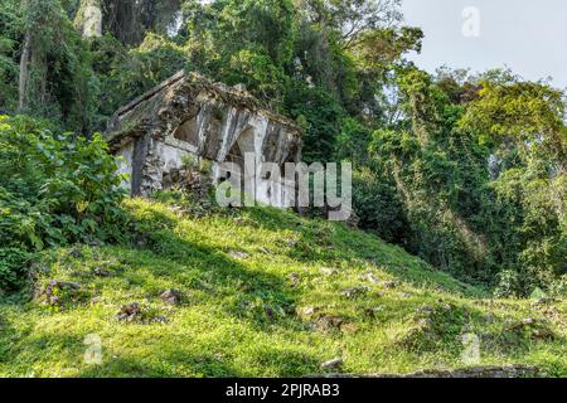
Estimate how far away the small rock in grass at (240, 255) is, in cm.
1162.1
